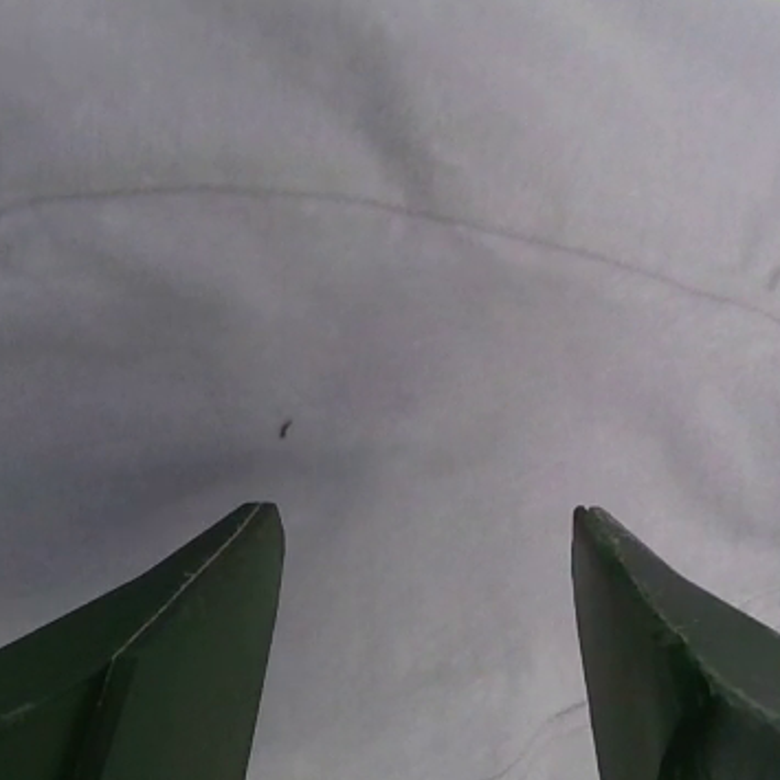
- How far is it, along the gripper's heading, from the fingertips to the cloth near (205, 179)? A rough figure will do. Say it as you would aloud.
- Five centimetres.
- Lateral offset direction of the cloth near (205, 179) relative to the TCP: left or right?
- Left.
